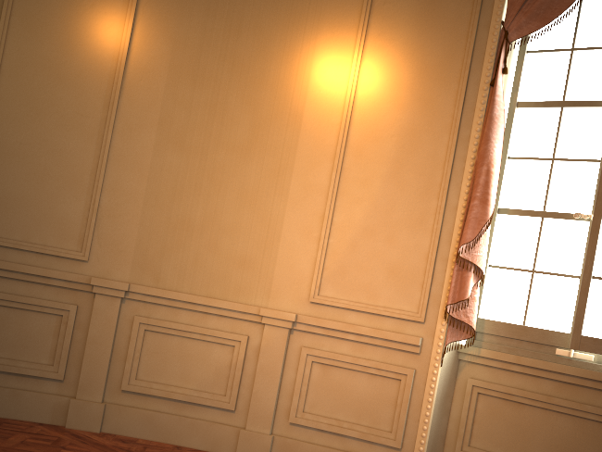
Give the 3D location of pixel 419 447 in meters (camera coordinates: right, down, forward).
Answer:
(0.65, 1.21, 4.40)

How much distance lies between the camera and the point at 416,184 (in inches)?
183

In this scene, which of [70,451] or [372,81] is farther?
[372,81]

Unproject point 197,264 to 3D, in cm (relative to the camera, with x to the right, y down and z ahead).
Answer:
(-61, 23, 493)

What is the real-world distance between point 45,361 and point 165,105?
5.46 feet

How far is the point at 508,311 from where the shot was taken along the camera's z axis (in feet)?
14.8

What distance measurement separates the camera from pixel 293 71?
4.98 m

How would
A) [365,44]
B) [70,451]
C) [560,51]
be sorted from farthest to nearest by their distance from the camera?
[365,44], [560,51], [70,451]

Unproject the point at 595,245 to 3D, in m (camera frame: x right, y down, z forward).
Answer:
(1.50, 0.10, 4.11)

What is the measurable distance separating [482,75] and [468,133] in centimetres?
33

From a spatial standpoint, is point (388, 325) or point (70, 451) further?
point (388, 325)

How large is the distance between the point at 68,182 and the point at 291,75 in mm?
1449

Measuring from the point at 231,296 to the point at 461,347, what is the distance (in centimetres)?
139

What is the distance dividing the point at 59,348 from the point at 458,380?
7.63ft

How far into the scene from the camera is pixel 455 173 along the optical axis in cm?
457

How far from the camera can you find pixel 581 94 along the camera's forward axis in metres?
4.47

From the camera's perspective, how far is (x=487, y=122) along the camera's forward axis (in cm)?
440

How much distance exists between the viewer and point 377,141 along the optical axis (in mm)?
4787

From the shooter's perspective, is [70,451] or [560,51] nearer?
[70,451]

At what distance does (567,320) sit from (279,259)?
66.0 inches

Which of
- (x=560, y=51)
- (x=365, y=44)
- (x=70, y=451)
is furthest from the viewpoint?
(x=365, y=44)

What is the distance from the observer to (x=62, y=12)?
4973 mm

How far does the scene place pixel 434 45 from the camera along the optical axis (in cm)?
474
